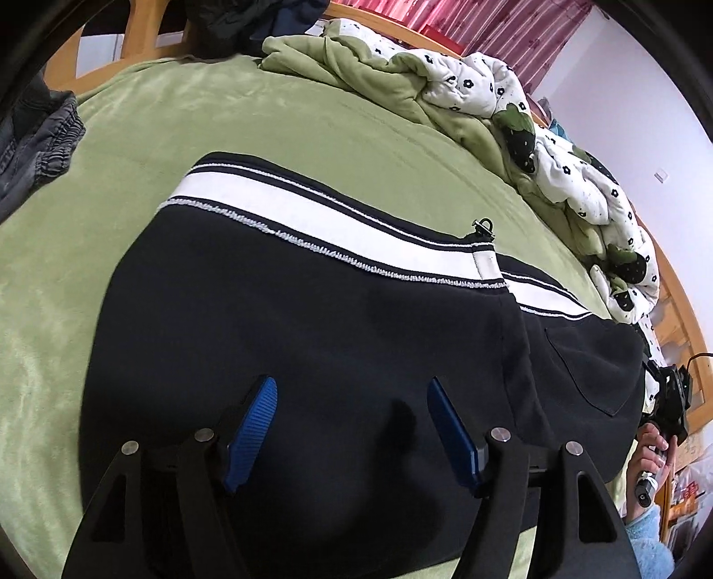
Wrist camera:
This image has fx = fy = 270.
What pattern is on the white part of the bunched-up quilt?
It has small black flower shapes scattered over it.
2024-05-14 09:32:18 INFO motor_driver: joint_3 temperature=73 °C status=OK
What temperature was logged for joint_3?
The logged temperature for joint_3 was 73 °C.
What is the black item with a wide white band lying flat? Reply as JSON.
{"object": "garment"}
Checking: how far is the spot at <296, 434> from my camera right now (cm)?
10.6
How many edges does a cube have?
A cube has 12 edges.
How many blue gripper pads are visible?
Two blue pads
